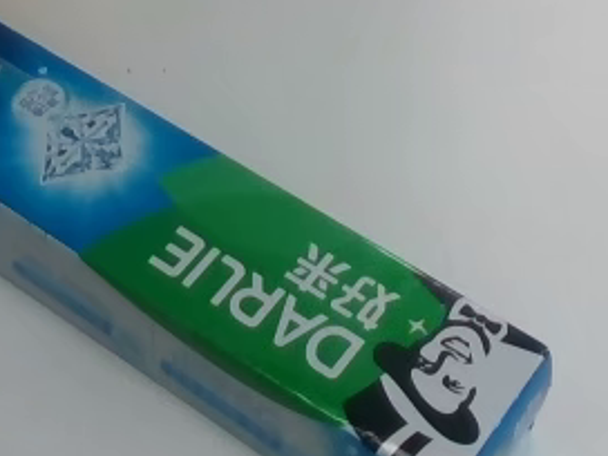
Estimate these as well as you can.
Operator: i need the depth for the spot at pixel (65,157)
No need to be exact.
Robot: Looks like 41 centimeters.
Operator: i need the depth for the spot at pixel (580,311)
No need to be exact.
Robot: Looks like 44 centimeters.
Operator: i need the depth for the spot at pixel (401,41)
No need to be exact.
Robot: Looks like 50 centimeters.
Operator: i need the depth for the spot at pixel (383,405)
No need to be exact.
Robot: Looks like 36 centimeters.
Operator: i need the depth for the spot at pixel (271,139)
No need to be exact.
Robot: Looks like 47 centimeters.
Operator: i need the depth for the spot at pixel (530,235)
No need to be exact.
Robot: Looks like 45 centimeters.
